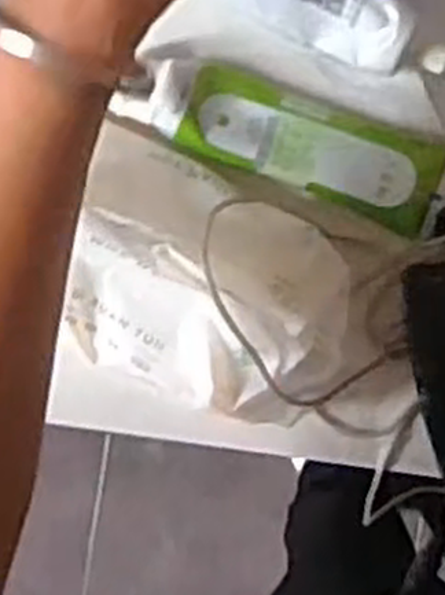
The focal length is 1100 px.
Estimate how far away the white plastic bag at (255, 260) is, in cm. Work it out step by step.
Opposite edges: (78, 230), (373, 354)
True span ≈ 14.3 cm
Span in pixels = √((373 − 78)² + (354 − 230)²) = 320 px
Depth = focal length × true span ÷ span in pixels = 1100 × 14.3 ÷ 320 = 49.2 cm
